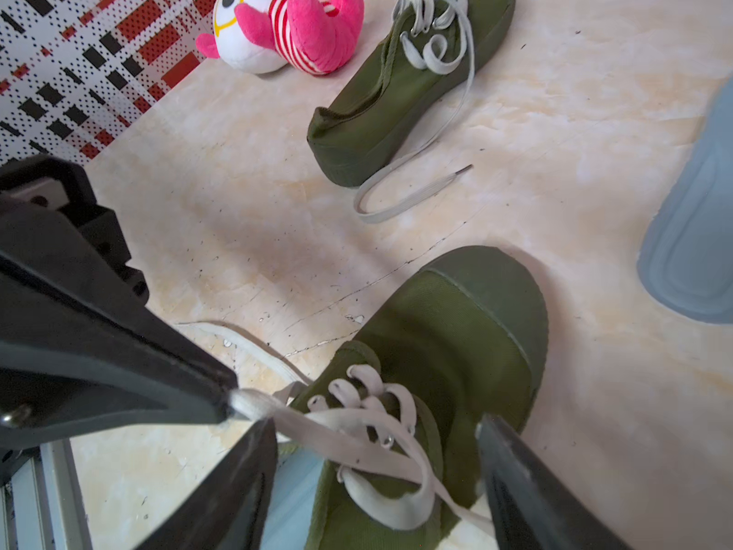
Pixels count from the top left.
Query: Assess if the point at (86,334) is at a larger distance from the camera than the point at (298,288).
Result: nope
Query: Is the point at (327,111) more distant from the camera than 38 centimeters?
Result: nope
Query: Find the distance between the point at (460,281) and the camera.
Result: I'd say 18.7 centimeters.
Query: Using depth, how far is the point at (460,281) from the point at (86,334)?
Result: Straight line: 16.8 centimeters.
